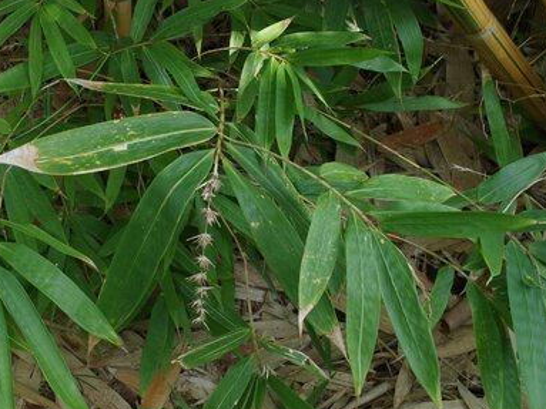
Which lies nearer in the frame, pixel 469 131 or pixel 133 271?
pixel 133 271

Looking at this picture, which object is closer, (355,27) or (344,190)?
(344,190)

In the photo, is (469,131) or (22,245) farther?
(469,131)

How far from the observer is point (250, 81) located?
0.88 metres

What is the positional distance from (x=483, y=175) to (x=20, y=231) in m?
0.60

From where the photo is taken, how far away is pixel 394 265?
2.46 ft

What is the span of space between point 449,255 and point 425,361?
20.0 inches

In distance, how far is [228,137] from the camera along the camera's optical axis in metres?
0.77

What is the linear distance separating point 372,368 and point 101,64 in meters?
0.56

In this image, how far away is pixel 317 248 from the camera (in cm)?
70

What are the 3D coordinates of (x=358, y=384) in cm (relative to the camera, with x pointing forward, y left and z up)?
(70, -6, -13)

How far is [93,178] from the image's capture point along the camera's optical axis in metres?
1.00

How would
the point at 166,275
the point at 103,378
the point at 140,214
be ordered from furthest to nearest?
the point at 103,378 > the point at 166,275 > the point at 140,214

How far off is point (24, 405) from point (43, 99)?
446mm

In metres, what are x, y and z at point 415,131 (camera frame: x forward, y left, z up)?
(1.29, -0.19, 0.10)

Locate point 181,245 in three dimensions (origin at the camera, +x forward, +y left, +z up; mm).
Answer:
(1088, 107, -48)

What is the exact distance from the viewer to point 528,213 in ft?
3.22

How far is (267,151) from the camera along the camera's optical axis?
2.49 ft

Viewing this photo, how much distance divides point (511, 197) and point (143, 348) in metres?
0.50

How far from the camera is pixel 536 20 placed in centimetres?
127

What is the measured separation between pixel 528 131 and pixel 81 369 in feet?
2.21

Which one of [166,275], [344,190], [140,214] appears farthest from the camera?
[166,275]

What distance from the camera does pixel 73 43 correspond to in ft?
3.33
